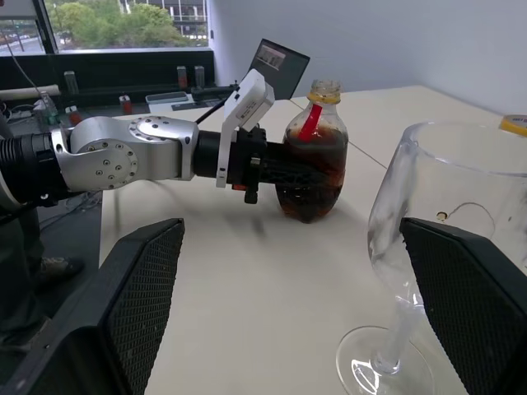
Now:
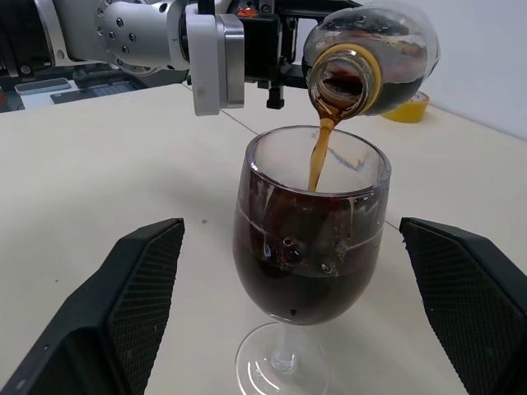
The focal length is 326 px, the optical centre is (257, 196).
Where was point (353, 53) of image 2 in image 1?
moved
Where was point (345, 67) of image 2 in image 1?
moved
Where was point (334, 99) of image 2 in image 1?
moved
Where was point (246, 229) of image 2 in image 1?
moved
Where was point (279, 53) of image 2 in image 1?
moved
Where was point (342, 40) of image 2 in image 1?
moved
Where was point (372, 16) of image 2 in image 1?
moved
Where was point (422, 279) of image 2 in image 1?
on the gripper
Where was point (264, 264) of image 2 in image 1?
moved
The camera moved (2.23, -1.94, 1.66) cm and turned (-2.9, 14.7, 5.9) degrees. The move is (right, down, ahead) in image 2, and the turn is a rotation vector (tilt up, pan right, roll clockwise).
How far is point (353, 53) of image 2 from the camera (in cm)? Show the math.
In image 1: it moved, so can't triangulate
Depth ≈ 13.5 cm
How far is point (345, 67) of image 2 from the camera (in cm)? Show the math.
In image 1: it moved, so can't triangulate
Depth ≈ 13.7 cm
